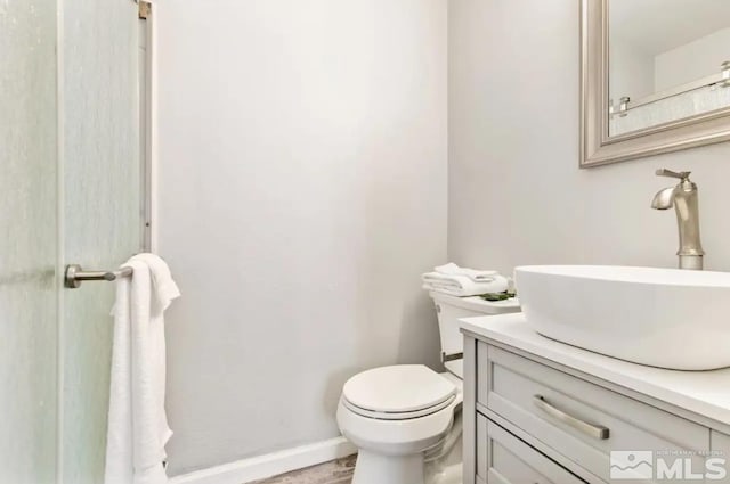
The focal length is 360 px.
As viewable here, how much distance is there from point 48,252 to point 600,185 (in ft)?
4.57

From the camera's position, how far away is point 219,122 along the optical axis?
1.40 m

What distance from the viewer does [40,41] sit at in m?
0.62

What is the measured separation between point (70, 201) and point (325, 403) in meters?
1.25

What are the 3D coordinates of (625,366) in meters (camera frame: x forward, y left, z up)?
(0.57, -0.42, -0.20)

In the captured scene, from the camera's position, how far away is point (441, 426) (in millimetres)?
1158

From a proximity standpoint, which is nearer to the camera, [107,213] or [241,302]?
[107,213]

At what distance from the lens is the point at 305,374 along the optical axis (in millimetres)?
1547

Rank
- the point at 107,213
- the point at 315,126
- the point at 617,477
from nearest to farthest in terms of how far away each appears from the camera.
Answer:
the point at 617,477, the point at 107,213, the point at 315,126

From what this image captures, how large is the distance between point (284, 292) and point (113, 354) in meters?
0.73

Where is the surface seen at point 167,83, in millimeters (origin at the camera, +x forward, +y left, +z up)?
(1319, 733, 587)

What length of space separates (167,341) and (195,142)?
0.76m

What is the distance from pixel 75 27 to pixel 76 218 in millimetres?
416

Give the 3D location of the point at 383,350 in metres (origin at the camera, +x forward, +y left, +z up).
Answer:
(1.70, -0.09, -0.52)

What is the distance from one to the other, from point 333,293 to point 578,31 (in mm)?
1314

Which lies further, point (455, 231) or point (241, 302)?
point (455, 231)

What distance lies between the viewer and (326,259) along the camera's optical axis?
1.58 meters

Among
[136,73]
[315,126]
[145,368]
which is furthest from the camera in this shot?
[315,126]

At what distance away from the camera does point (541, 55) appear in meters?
1.30

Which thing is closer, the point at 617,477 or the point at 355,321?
the point at 617,477

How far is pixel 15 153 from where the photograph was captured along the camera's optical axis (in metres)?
0.54

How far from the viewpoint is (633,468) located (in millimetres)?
539

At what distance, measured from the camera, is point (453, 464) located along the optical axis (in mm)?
1356
